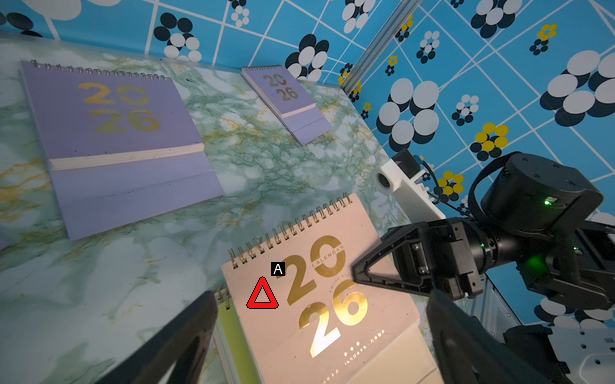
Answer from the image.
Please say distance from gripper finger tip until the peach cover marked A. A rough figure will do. 11 centimeters
